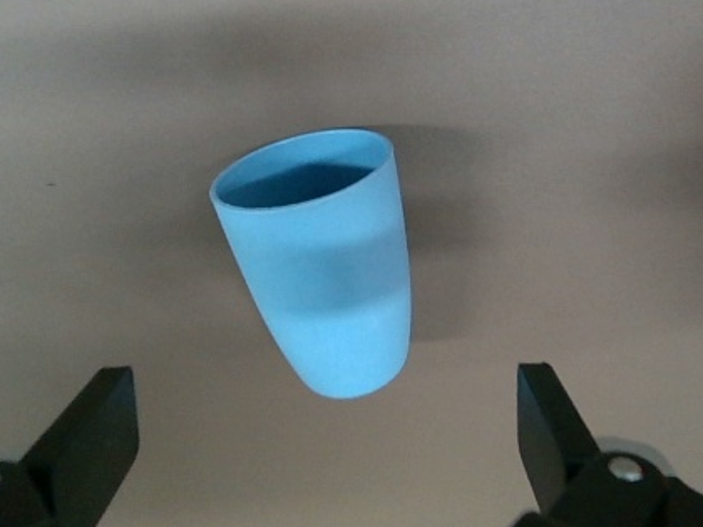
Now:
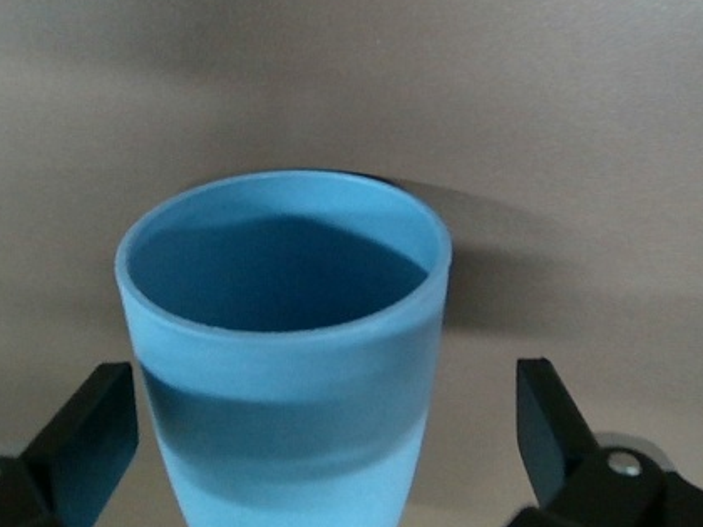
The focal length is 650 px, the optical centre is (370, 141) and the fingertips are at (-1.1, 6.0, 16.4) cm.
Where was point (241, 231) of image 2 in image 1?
[279, 178]
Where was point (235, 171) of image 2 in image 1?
[266, 143]
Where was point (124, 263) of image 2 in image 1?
[217, 198]
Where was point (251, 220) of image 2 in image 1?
[283, 170]
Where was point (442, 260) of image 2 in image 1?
[388, 155]
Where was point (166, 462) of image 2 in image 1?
[263, 314]
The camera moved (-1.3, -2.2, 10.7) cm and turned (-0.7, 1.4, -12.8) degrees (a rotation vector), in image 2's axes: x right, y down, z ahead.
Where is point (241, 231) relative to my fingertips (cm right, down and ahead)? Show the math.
Same point in image 1: (279, 178)
Lens distortion: small
Without the rotation = (279, 178) rotated by (0.7, -1.4, 12.8) degrees = (258, 147)
Disparity in y = 147 - 231 = -84 px
Pixels from centre = 147 - 141 = 6 px
Depth = (focal length · move down - pixels from centre · move ahead) / disparity = (650 · (-2.2) - 6 · 10.7) / (-84) = (-1430 - 64.2) / (-84) = -1494.2 / (-84) = 17.8 cm
Right of the camera = (x - centre x) · depth / focal length = (241 - 370) · 17.8 / 650 = -3.5 cm
Down from the camera = (y - centre y) · depth / focal length = (231 - 141) · 17.8 / 650 = 2.5 cm
Offset = (right, down, depth) - fingertips = (-3.5, 2.5, 17.8) - (-1.1, 6.0, 16.4) = (-2.4, -3.5, 1.4) cm
Would the fingertips close on that exact spot? no
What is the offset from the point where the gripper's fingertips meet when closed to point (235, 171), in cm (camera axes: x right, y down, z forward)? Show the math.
Same point in image 1: (266, 143)
Lens distortion: small
Without the rotation = (266, 143) rotated by (0.7, -1.4, 12.8) degrees = (253, 110)
Disparity in y = 110 - 171 = -61 px
Pixels from centre = 110 - 141 = -31 px
Depth = (focal length · move down - pixels from centre · move ahead) / disparity = (650 · (-2.2) - (-31) · 10.7) / (-61) = (-1430 - (-331.7)) / (-61) = -1098.3 / (-61) = 18.0 cm
Right of the camera = (x - centre x) · depth / focal length = (235 - 370) · 18.0 / 650 = -3.7 cm
Down from the camera = (y - centre y) · depth / focal length = (171 - 141) · 18.0 / 650 = 0.8 cm
Offset = (right, down, depth) - fingertips = (-3.7, 0.8, 18.0) - (-1.1, 6.0, 16.4) = (-2.6, -5.2, 1.6) cm
Would the fingertips close on that exact spot? no
